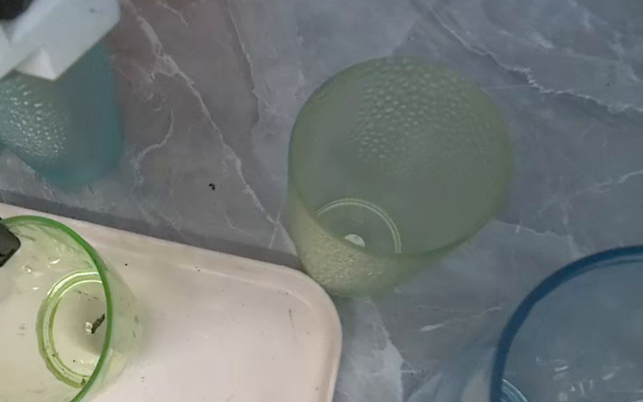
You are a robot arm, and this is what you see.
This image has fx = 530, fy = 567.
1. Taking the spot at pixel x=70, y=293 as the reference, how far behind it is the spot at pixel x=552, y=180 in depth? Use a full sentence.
Seen from the camera, the spot at pixel x=552, y=180 lies further off than the spot at pixel x=70, y=293 by about 0.065 m.
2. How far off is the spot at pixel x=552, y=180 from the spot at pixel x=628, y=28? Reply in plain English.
Straight-line distance, the spot at pixel x=628, y=28 to the spot at pixel x=552, y=180: 0.098 m.
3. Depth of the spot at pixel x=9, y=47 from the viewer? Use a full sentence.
Along the camera's viewing axis, the spot at pixel x=9, y=47 is 0.106 m out.
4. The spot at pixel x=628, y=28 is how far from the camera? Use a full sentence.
The spot at pixel x=628, y=28 has a depth from the camera of 0.378 m.
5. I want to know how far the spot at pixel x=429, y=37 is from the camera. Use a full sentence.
The scene depth at the spot at pixel x=429, y=37 is 0.367 m.
